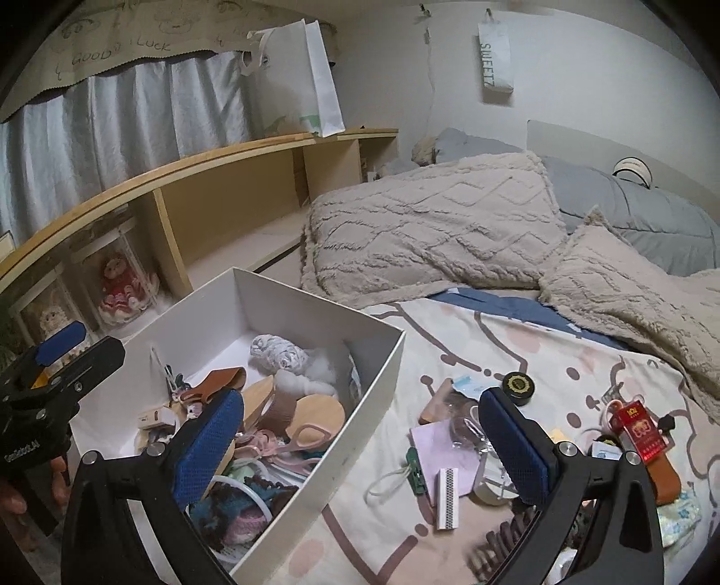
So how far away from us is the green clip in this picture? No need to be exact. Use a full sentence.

Looking through the camera, the green clip is about 24 centimetres away.

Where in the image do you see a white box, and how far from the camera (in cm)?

(x=378, y=387), 24 centimetres

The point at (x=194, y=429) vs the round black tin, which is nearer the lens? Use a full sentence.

Measured from the camera, the closer of the point at (x=194, y=429) and the round black tin is the point at (x=194, y=429).

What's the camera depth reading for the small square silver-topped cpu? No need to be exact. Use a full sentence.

The camera can't see the small square silver-topped cpu from here.

